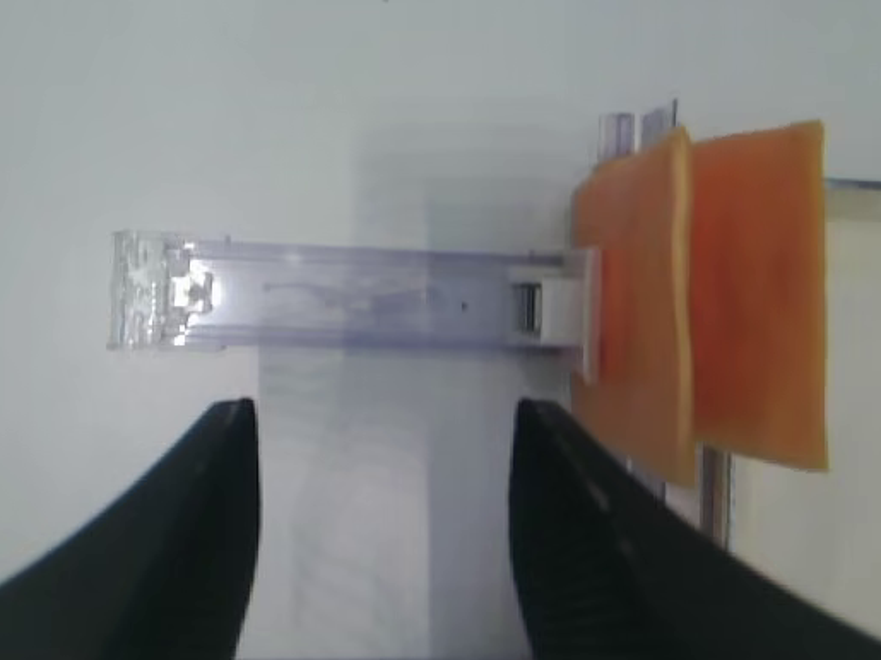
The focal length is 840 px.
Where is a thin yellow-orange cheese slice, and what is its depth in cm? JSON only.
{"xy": [632, 209], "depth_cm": 22.7}
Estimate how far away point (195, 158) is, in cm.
29.3
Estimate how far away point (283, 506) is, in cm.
29.1
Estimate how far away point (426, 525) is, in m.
0.29
